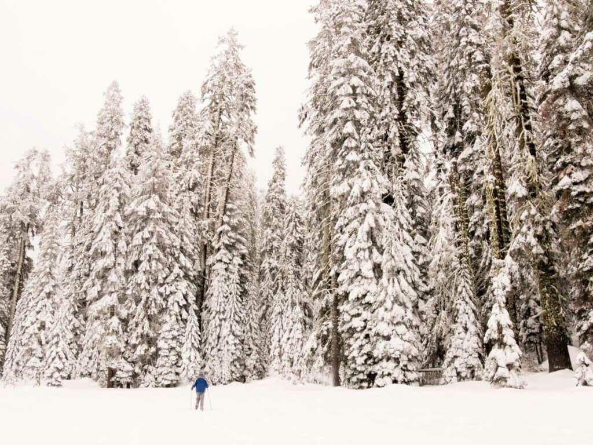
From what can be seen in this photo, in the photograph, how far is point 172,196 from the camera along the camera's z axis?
3012cm

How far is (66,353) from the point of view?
27.0m

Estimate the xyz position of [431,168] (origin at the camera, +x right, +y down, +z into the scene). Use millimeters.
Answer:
(7255, -2886, 23625)

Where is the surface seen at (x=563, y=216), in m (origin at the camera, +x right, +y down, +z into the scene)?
(9.55, -0.22, 15.67)

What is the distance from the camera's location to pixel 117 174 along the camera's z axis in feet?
91.4

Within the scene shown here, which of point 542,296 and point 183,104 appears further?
point 183,104

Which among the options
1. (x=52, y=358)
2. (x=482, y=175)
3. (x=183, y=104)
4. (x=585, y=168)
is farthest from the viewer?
(x=183, y=104)

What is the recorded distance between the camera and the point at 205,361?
2777 cm

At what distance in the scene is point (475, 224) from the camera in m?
22.3

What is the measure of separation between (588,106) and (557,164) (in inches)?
91.9

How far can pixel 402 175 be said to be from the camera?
70.1 ft

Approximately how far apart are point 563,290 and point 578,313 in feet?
19.5

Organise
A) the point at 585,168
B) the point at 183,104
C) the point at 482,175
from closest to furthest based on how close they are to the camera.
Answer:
the point at 585,168
the point at 482,175
the point at 183,104

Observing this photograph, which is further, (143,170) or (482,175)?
(143,170)

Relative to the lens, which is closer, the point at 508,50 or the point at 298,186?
the point at 508,50

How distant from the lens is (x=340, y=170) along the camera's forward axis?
21312 millimetres

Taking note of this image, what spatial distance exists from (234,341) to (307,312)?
25.9 feet

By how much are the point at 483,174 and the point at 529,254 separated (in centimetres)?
628

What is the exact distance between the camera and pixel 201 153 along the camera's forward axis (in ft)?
103

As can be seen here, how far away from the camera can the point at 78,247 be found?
106ft

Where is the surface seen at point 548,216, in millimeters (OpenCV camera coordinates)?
(9419, -205, 16375)

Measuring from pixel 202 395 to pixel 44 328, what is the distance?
2051 cm

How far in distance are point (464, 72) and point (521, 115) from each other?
5968 millimetres
